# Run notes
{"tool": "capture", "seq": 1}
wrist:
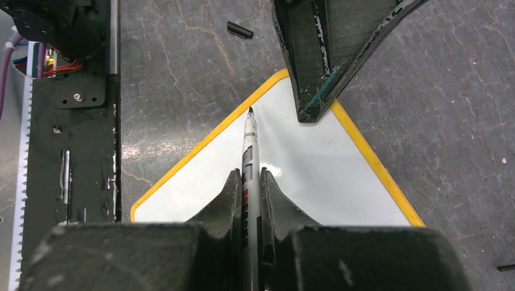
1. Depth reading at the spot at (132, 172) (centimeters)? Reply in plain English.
The z-distance from the camera to the spot at (132, 172) is 35.7 cm.
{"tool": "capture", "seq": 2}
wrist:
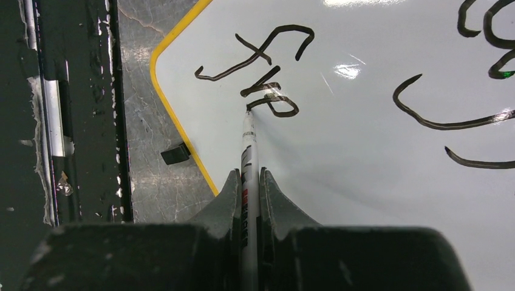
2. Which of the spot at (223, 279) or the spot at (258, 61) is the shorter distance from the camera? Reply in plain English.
When the spot at (223, 279) and the spot at (258, 61) are compared by distance to the camera, the closer is the spot at (223, 279).
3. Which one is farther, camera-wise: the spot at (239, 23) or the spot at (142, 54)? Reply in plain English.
Of the pair the spot at (239, 23) and the spot at (142, 54), the one farther out is the spot at (142, 54).
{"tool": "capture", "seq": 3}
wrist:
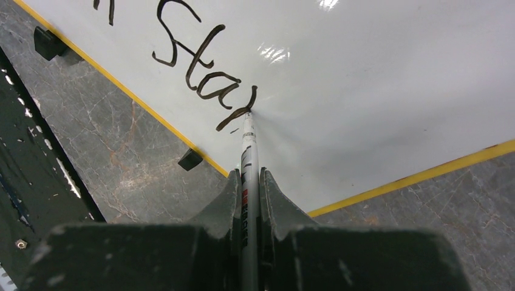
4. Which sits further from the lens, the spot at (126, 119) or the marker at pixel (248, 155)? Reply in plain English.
Of the marker at pixel (248, 155) and the spot at (126, 119), the camera is farther from the spot at (126, 119).
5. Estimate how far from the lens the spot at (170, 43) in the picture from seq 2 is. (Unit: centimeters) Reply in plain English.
Looking through the camera, the spot at (170, 43) in the picture from seq 2 is about 19.7 cm away.
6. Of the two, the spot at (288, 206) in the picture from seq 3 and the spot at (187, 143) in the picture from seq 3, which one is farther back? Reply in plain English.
Of the pair the spot at (288, 206) in the picture from seq 3 and the spot at (187, 143) in the picture from seq 3, the one farther out is the spot at (187, 143) in the picture from seq 3.
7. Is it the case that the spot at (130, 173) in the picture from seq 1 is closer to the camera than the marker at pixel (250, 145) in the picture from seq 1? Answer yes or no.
No.
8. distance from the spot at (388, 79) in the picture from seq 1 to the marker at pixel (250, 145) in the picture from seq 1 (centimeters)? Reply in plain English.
Taking depth into account, the spot at (388, 79) in the picture from seq 1 and the marker at pixel (250, 145) in the picture from seq 1 are 33.6 cm apart.
